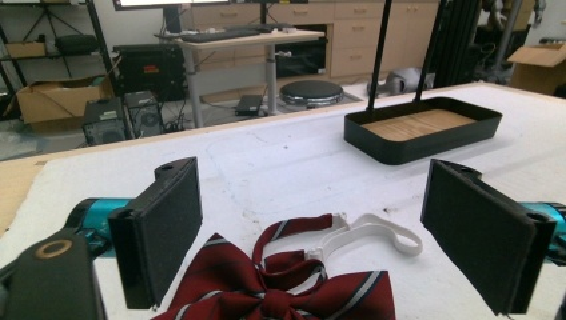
(1) Farther one, the white plastic strap or pixel (411, 62)?
Solution: pixel (411, 62)
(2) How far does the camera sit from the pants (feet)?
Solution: I don't see the pants anywhere in the frame.
(3) Estimate the camera's range to pixel (445, 119). (in feet)
Solution: around 1.4ft
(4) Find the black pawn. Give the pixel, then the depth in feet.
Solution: I can't answer that: there isn't a black pawn in the photo.
